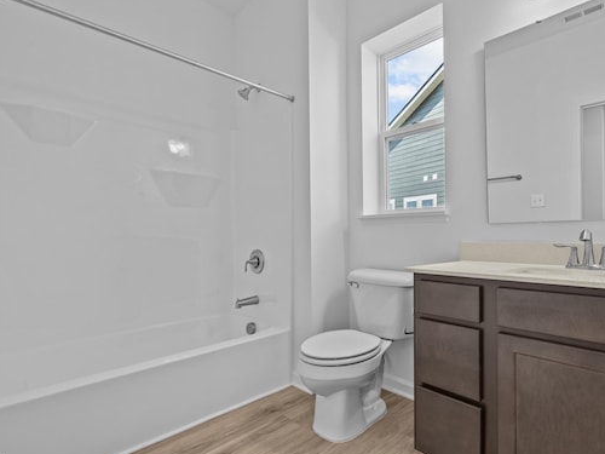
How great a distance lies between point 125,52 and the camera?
2410 millimetres

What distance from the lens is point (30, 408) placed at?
4.51ft

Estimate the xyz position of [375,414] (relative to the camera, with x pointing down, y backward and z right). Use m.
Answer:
(1.00, -1.75, 0.39)

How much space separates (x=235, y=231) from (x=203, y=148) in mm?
687

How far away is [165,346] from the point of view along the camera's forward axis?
2.45 m

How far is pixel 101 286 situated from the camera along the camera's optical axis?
89.6 inches

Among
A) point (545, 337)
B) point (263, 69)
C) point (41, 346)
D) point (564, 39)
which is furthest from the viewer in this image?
point (263, 69)

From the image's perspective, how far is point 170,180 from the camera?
2560mm

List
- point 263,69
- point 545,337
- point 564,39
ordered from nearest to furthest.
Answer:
1. point 545,337
2. point 564,39
3. point 263,69

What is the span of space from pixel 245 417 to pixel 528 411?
4.55 feet

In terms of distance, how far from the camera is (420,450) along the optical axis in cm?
136

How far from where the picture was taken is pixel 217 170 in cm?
277

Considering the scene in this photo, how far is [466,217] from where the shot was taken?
68.4 inches

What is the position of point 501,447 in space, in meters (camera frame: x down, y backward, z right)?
(0.78, -1.10, 0.70)

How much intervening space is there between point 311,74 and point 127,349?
215 centimetres

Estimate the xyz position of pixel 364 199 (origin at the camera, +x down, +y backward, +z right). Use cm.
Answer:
(-19, -227, 43)

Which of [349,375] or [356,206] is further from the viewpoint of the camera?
[356,206]

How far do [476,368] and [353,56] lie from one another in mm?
2094

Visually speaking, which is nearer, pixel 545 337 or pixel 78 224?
pixel 545 337

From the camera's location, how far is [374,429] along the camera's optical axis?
167 cm

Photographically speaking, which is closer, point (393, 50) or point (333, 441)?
point (333, 441)

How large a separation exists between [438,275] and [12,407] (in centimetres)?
168

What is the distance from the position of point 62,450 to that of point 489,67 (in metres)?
2.55
